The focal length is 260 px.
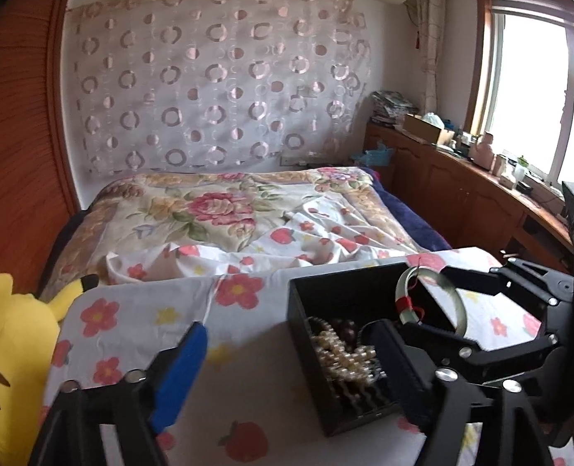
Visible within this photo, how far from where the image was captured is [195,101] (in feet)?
5.18

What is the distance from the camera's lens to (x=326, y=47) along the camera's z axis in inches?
61.56

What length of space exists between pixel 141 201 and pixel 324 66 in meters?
1.62

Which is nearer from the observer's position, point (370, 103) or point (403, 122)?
point (403, 122)

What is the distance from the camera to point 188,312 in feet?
0.79

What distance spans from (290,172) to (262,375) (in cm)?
120.1

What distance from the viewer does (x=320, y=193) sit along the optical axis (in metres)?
1.16

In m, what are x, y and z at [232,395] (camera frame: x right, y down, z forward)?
(-0.046, 0.131, 0.174)

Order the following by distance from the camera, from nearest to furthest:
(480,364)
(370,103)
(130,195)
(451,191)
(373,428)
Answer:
1. (480,364)
2. (373,428)
3. (130,195)
4. (451,191)
5. (370,103)

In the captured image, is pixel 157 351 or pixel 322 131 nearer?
pixel 157 351

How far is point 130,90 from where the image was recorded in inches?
53.48

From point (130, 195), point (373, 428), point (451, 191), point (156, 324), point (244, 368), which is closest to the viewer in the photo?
point (373, 428)

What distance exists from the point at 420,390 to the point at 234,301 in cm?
22.6

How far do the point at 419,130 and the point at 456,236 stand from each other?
0.79 meters

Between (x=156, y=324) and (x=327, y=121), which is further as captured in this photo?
(x=327, y=121)

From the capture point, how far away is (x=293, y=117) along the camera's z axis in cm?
186.1

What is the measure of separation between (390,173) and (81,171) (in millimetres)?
2426

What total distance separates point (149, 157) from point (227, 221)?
4.187ft

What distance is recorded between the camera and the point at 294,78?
167.2 cm

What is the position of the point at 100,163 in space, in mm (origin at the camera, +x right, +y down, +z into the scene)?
(-1443, -575, 1547)

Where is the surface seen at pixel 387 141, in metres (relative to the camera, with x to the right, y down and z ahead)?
(0.791, -0.742, 1.843)

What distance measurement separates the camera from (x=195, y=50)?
136.2 cm

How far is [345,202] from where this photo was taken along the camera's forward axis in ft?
3.58
